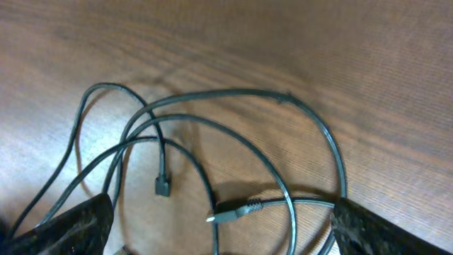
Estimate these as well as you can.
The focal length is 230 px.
Question: How far must the arm move sideways so the gripper is aligned with the small plug at (x=230, y=210)?
Answer: right by 5 mm

Question: how far is the small plug at (x=230, y=210) in front of gripper along the direction its pointing
Answer: about 83 mm

